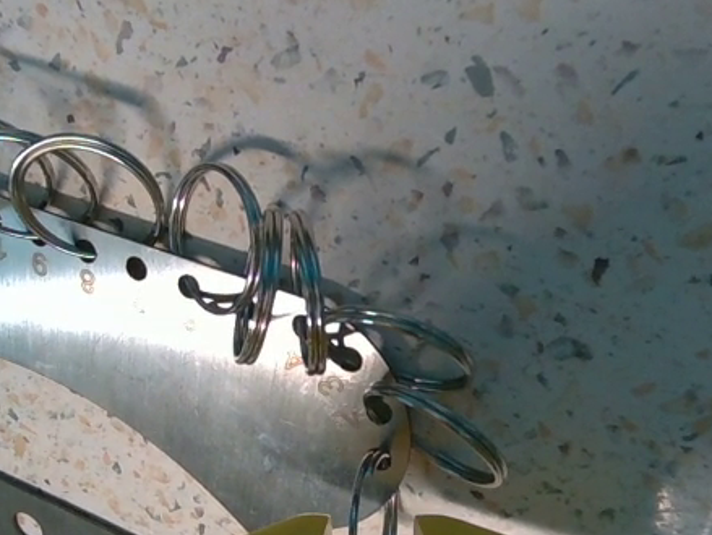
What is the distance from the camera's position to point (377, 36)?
0.280 feet

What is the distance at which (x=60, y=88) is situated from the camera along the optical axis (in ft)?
0.341

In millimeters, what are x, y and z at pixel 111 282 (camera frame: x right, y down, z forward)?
(-42, 3, 108)

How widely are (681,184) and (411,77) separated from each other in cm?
3.7

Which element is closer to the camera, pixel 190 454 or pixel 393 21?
pixel 393 21

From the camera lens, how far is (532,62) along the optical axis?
0.262ft

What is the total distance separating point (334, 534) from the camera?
4.24 inches

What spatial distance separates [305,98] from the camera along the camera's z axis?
91mm

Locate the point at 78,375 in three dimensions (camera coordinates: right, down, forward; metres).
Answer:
(-0.052, 0.020, 0.117)

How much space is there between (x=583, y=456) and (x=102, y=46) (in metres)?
0.095

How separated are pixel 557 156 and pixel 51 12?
0.080 metres

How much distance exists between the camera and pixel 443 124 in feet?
0.280

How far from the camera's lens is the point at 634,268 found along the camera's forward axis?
82 mm

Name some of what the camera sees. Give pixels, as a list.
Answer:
- keyring (257,305)

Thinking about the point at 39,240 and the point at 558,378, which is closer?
the point at 558,378

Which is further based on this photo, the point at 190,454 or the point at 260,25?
the point at 190,454

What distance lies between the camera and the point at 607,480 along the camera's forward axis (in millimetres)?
90

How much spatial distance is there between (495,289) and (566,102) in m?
0.026
